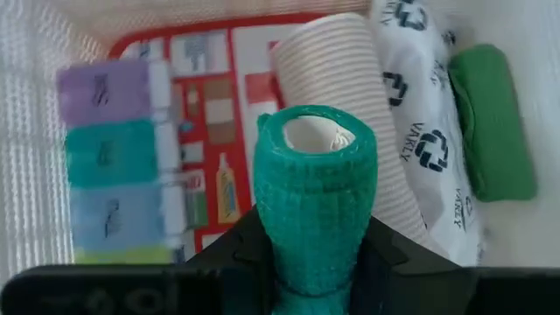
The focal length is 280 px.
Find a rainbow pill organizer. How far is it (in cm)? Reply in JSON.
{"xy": [117, 108], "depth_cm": 14.6}
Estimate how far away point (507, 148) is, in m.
0.181
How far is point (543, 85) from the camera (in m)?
0.167
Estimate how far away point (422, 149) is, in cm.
15.9
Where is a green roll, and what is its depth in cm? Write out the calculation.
Pixel: (496, 152)
Edge pixels: (472, 48), (507, 198)
Apparent span = √((507 - 472)² + (198 - 48)²) = 154 px
True span ≈ 10.2 cm
Distance = focal length × true span / apparent span = 280 × 10.2 / 154 = 18.5 cm
